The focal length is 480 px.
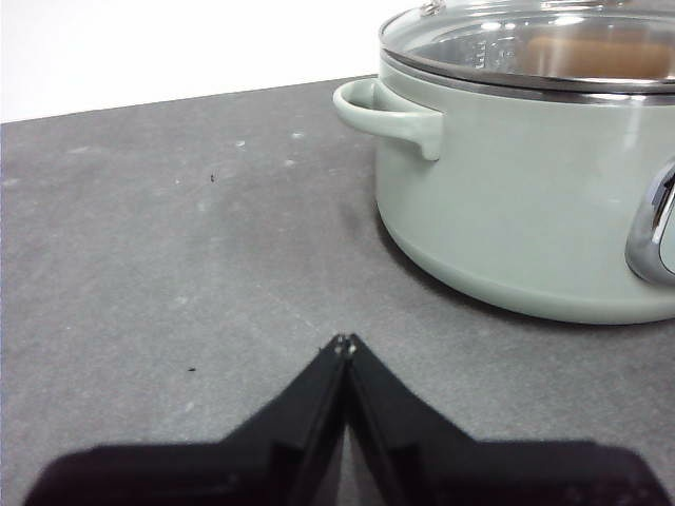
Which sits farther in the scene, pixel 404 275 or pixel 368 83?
pixel 404 275

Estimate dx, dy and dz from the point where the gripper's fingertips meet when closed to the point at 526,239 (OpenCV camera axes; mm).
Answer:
(89, -34, 102)

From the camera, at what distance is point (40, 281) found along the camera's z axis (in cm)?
35.9

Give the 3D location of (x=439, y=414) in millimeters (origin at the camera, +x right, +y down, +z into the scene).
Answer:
(17, 29, 86)

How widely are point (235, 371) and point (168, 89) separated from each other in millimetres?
570

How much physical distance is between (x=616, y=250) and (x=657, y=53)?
200 mm

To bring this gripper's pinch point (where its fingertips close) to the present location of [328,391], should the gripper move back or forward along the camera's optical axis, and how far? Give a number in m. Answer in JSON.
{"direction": "back", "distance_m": 0.035}

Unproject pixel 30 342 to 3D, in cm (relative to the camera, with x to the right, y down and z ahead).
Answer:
(-20.1, 5.6, 30.6)

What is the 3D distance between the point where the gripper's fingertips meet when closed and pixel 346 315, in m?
0.171

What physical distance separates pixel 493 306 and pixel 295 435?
240 mm

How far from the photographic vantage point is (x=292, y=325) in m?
0.300

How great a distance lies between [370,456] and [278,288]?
24.7 cm

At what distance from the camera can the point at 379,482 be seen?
0.082 meters

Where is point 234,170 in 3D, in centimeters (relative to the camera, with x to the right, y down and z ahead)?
(-11.5, -8.6, 49.5)

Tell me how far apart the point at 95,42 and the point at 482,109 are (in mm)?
636

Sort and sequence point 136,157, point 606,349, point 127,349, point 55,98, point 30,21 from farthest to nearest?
point 55,98
point 30,21
point 136,157
point 127,349
point 606,349

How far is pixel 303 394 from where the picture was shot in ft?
0.310

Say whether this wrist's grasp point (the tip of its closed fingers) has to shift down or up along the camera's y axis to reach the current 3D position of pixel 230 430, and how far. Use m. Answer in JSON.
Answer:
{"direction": "down", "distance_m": 0.063}

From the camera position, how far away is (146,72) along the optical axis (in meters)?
0.689

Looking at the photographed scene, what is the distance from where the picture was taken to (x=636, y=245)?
0.708 ft

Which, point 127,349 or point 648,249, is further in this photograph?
point 127,349

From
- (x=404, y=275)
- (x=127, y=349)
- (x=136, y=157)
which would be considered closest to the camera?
(x=127, y=349)

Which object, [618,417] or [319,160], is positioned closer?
[618,417]

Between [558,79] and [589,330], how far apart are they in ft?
0.487

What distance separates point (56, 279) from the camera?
0.359m

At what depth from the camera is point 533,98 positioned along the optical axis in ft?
0.662

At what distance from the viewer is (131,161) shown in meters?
0.532
